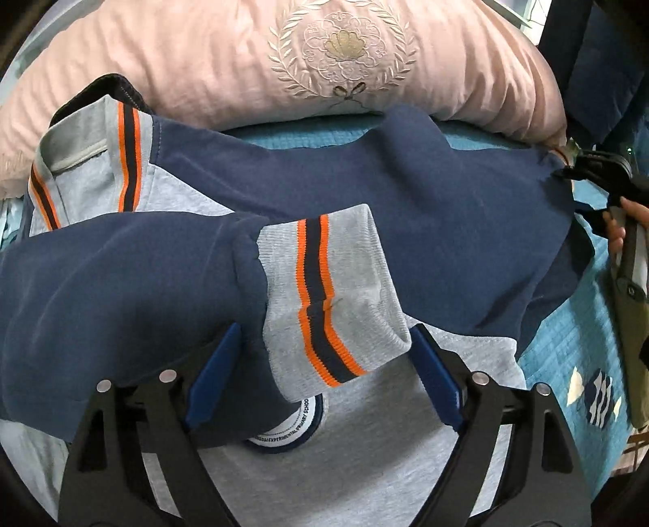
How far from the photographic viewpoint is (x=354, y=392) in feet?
0.328

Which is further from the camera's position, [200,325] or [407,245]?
[407,245]

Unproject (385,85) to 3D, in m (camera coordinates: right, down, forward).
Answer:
(0.056, -0.162, 0.182)

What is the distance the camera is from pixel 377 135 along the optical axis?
0.172m

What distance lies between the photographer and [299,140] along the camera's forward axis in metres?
0.219

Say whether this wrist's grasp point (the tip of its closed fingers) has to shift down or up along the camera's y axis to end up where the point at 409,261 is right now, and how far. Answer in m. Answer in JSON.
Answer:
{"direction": "up", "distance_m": 0.035}

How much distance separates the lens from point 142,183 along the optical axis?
126 mm

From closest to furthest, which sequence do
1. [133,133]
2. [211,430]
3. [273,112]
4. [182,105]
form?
[211,430] → [133,133] → [182,105] → [273,112]

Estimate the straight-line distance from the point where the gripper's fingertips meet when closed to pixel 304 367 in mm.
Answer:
37

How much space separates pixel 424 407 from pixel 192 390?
0.323ft

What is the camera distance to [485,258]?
134mm

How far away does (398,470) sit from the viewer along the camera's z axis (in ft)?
0.264

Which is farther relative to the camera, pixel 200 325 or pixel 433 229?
pixel 433 229

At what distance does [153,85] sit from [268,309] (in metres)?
0.195

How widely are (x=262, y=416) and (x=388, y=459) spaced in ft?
0.202

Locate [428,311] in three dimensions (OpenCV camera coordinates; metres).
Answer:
(0.055, 0.026, 0.122)

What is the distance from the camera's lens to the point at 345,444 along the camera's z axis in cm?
8.9

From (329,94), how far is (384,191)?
0.109 m

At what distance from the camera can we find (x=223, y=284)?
10.7 centimetres

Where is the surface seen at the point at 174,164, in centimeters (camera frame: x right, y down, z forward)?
(-10.2, -6.6, 13.6)

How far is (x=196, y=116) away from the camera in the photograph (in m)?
0.162

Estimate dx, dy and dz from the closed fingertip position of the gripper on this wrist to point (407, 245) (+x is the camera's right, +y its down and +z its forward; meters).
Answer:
(0.048, -0.044, 0.008)

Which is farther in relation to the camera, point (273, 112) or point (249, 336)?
point (273, 112)

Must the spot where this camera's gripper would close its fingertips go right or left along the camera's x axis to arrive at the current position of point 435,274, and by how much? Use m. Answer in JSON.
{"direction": "right", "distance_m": 0.063}

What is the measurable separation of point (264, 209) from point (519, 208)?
0.734 ft

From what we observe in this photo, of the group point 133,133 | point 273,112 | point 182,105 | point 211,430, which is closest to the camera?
point 211,430

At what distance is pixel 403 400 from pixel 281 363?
0.193ft
